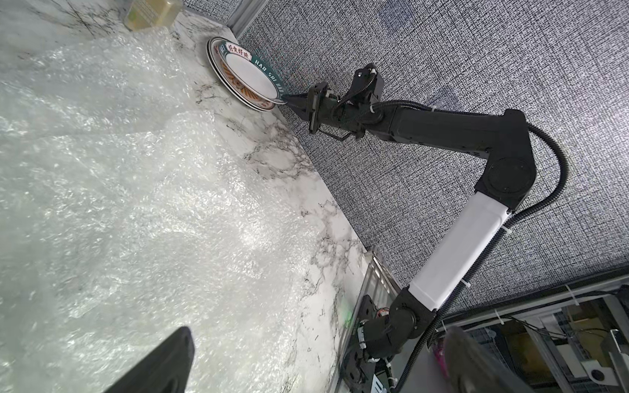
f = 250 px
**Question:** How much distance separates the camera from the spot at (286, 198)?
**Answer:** 20.6in.

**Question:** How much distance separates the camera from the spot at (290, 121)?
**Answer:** 28.6in.

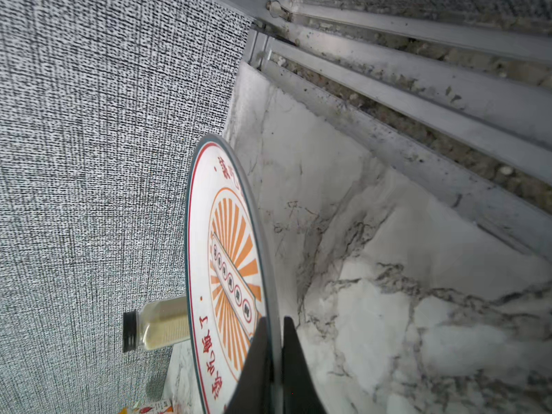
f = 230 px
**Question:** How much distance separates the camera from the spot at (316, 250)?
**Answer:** 6.1in.

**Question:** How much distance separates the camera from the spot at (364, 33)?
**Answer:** 6.8in.

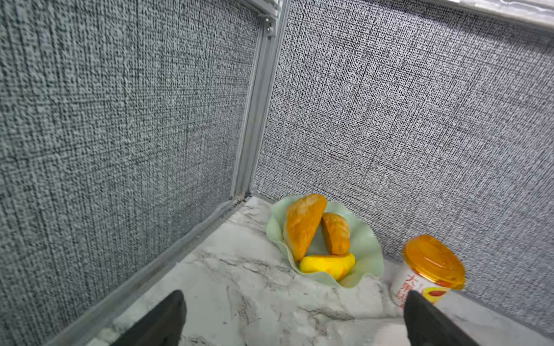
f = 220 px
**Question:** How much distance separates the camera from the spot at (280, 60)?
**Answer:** 20.2in.

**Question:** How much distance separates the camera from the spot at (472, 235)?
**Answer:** 18.6in.

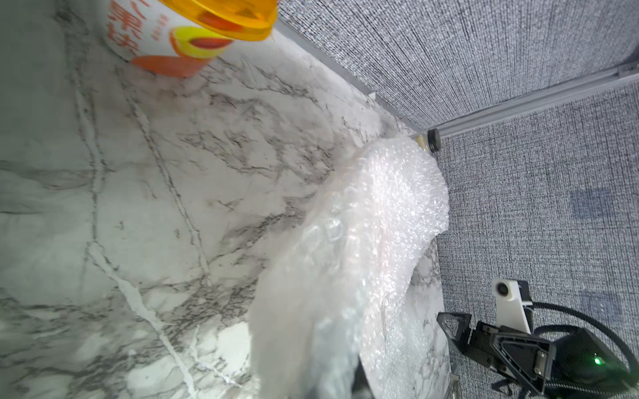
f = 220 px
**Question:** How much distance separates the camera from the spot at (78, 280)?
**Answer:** 5.4in.

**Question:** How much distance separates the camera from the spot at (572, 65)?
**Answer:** 19.8in.

